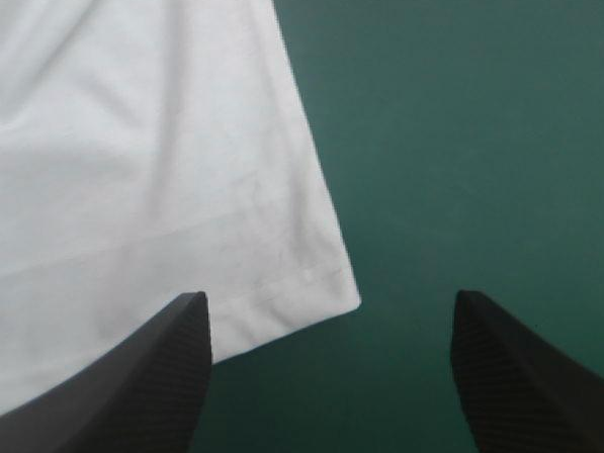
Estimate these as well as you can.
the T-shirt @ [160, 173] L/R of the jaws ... left
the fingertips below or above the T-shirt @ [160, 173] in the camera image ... below
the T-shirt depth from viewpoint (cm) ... 19.5
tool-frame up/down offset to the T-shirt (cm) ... up: 1.2
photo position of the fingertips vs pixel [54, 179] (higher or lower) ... lower
